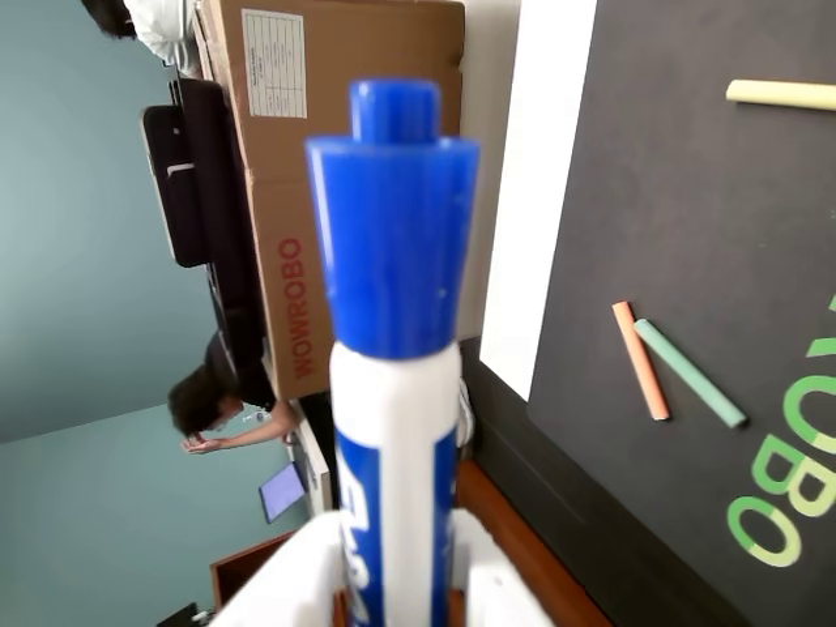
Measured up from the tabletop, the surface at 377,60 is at 7.3 centimetres.
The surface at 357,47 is 9.2 centimetres above the tabletop.
